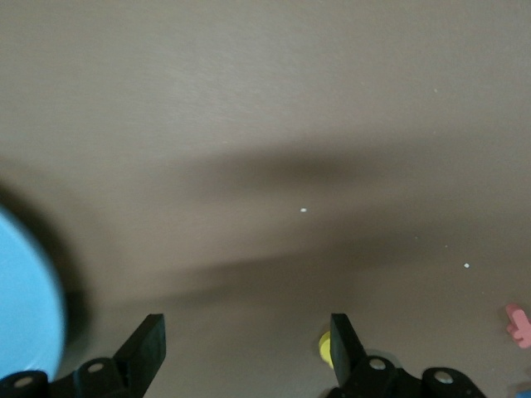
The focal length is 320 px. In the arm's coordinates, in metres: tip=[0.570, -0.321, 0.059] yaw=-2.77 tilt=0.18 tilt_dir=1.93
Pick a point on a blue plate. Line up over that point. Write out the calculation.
Blue plate: pixel (31, 304)
Spot straight below the gripper: (253, 265)
Gap right in the picture ≈ -0.153 m
Gap up in the picture ≈ -0.019 m
Picture right, in the arm's axes = (cos(yaw), sin(yaw)) = (cos(-2.77), sin(-2.77)) = (-0.932, -0.363)
Picture up, in the arm's axes = (-sin(yaw), cos(yaw)) = (0.363, -0.932)
Move = gap right · picture right + gap up · picture up = -0.153 · (-0.932, -0.363) + (-0.019) · (0.363, -0.932) = (0.136, 0.073) m
New position = tip + move = (0.570, -0.321) + (0.136, 0.073) = (0.706, -0.248) m
Distance to move = √(0.136² + 0.073²) = 0.154 m
Lined up before moving (within 0.02 m)? 0.154 ≥ 0.02, so no
